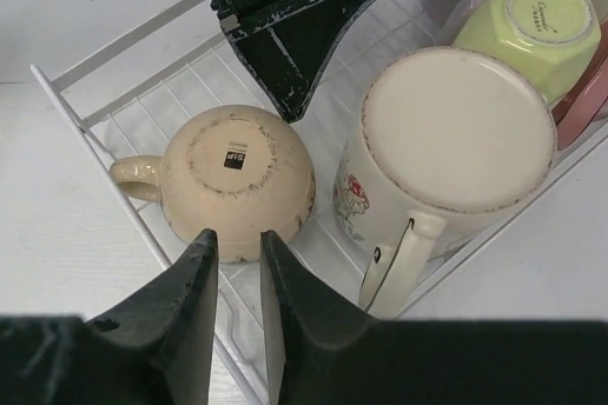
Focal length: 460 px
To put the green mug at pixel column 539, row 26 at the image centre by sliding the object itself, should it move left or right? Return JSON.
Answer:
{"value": "left"}
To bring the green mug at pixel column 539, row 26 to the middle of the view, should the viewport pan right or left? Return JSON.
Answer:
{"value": "right"}
